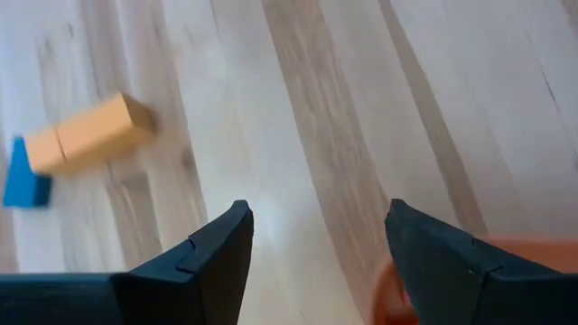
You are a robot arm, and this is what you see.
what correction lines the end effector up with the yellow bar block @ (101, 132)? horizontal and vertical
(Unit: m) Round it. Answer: Left: 0.15 m, up: 0.00 m.
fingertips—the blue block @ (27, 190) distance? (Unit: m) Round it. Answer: Approx. 0.27 m.
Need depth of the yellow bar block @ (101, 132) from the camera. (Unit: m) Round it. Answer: Approx. 0.22 m.
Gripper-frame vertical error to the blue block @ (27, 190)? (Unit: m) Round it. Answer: Down: 0.05 m.
